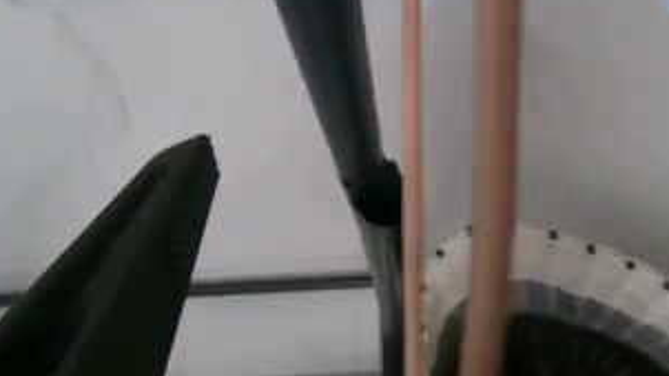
**camera to the spot at (625, 284) distance pls
Report lengths in mm. A rough figure will do.**
Approximately 591 mm

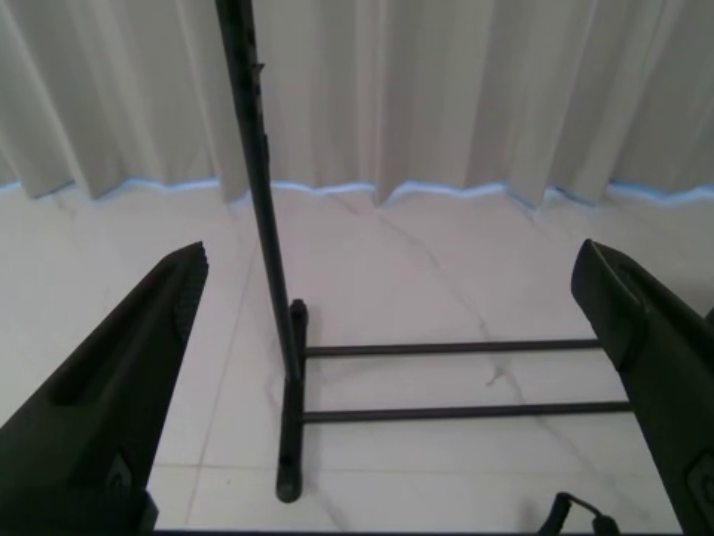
**camera to the spot at (149, 166) distance pls
Report lengths in mm. A rough figure will do.**
Approximately 1340 mm

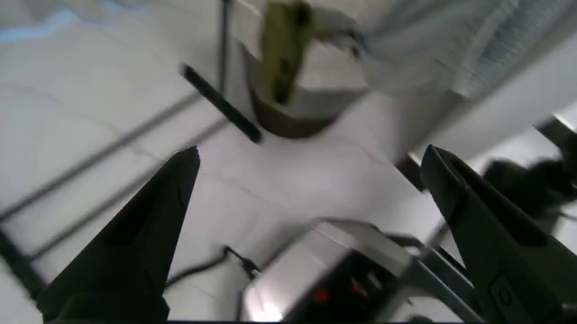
**camera to the spot at (111, 166) distance pls
Report lengths in mm. A rough figure will do.**
Approximately 889 mm

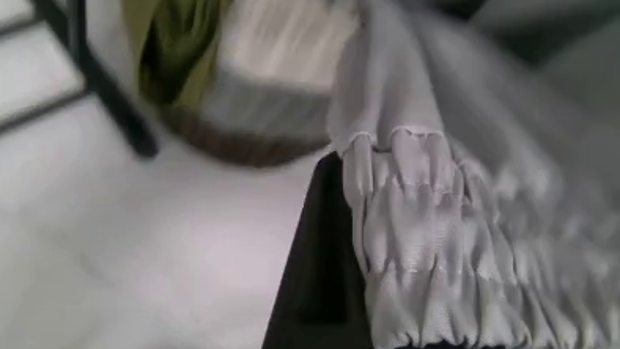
**camera to the spot at (95, 99) distance pls
Report lengths in mm. A rough figure will do.**
Approximately 805 mm

